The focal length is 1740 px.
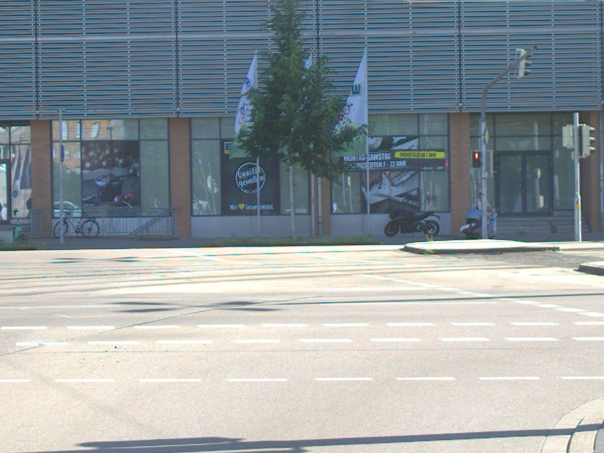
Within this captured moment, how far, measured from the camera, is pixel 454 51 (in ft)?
217

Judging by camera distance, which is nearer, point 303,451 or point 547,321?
point 303,451

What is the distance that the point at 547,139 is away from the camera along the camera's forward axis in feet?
226

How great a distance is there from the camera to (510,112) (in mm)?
68829

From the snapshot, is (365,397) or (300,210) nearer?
(365,397)

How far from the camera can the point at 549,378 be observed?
14711 mm

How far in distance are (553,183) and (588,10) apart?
7.06 m

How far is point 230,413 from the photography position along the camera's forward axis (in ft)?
40.3

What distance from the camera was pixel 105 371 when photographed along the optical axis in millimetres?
14691

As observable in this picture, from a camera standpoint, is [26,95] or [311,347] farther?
[26,95]

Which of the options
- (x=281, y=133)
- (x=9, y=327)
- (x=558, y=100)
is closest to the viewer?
(x=9, y=327)

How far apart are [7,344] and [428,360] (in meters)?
4.04

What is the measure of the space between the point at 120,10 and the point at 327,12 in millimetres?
7886

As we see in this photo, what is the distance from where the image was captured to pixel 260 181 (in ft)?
219

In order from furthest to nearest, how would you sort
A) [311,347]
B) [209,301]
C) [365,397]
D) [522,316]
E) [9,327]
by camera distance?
[209,301] > [522,316] > [9,327] > [311,347] > [365,397]

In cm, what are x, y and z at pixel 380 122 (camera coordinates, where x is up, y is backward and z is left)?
(382, -6452, -292)

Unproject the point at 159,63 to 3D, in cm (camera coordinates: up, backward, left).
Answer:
(616, -6622, 541)

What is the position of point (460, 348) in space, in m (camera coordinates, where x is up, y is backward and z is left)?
(-1.16, -16.82, -1.53)

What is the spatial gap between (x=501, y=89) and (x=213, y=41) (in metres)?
11.0

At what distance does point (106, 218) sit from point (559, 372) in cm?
5000

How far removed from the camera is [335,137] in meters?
57.7

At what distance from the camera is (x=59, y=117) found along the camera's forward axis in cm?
6654

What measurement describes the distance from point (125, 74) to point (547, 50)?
1600 centimetres
